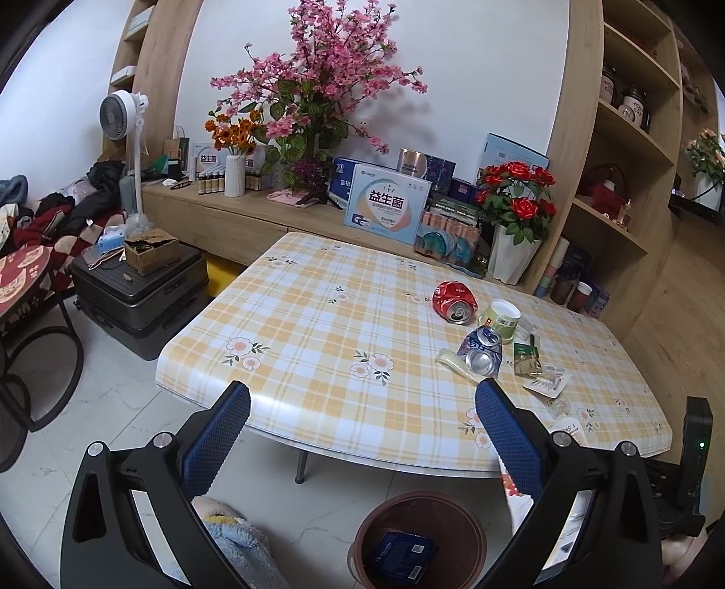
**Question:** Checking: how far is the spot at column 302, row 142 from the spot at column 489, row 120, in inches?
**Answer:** 31.5 in

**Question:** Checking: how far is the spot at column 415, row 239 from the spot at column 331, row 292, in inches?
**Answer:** 18.8 in

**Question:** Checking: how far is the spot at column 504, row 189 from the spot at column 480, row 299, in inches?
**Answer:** 14.4 in

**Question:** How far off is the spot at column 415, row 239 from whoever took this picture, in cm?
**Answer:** 92.1 cm

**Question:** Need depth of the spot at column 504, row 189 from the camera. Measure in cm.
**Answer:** 72.7 cm

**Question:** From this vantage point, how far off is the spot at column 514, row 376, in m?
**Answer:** 0.448 m

